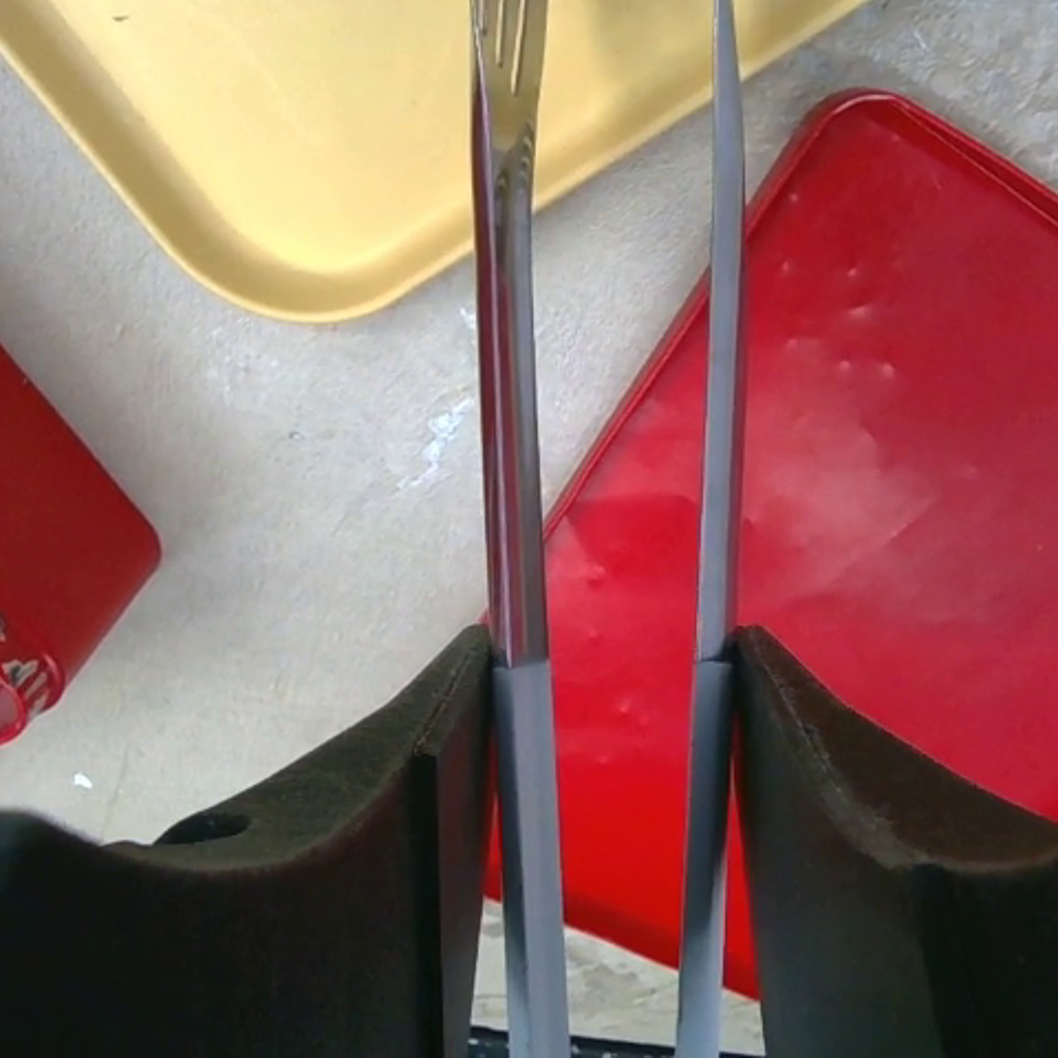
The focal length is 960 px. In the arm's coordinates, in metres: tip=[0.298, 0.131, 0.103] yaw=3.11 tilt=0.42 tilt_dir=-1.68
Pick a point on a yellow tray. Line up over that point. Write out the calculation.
Yellow tray: pixel (267, 115)
Going straight down, the gripper lands at: (605, 434)
Error right in the picture ≈ -0.068 m
Error up in the picture ≈ 0.071 m
Picture right, in the arm's axes = (cos(yaw), sin(yaw)) = (cos(3.11), sin(3.11)) = (-1.000, 0.032)
Picture up, in the arm's axes = (-sin(yaw), cos(yaw)) = (-0.032, -1.000)
Move = error right * picture right + error up * picture up = -0.068 * (-1.000, 0.032) + 0.071 * (-0.032, -1.000) = (0.066, -0.073) m
Target = tip + move = (0.298, 0.131) + (0.066, -0.073) = (0.364, 0.058) m
Distance to move = sqrt(0.066^2 + (-0.073)^2) = 0.098 m
Lined up before the move (within 0.02 m)? 0.098 >= 0.02, so no
